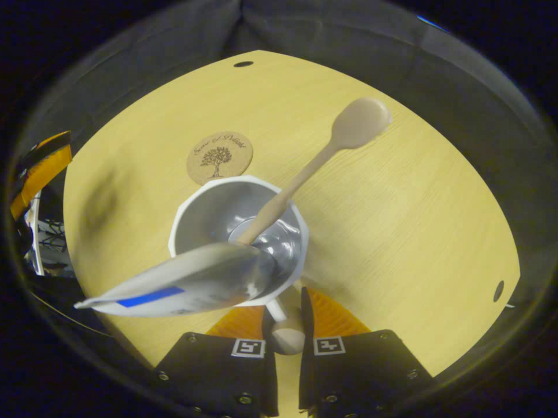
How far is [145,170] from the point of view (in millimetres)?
242

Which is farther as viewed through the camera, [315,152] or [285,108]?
[285,108]

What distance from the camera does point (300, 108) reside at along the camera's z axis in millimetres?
262

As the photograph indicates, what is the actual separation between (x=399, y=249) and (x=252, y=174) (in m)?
0.206

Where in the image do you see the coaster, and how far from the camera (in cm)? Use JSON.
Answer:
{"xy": [220, 157], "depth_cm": 23.4}

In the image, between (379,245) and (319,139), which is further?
(319,139)

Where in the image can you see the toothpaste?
(181, 284)

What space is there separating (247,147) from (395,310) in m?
0.300

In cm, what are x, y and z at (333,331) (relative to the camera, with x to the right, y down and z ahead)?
(2.7, 7.1, 7.3)

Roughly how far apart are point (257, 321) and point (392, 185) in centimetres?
22.7

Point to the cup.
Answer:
(204, 197)

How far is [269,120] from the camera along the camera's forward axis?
0.835 feet

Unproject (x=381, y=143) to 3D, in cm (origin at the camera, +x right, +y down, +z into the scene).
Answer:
(15.3, -11.4, 23.3)

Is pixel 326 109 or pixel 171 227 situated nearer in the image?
pixel 171 227

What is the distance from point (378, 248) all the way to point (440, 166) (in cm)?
20.6

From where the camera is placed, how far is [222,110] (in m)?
0.272

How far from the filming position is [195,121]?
10.56 inches

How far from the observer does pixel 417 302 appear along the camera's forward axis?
0.151 meters

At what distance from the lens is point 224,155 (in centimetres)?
23.4

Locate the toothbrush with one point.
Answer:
[315,162]

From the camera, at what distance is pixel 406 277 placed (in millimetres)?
166
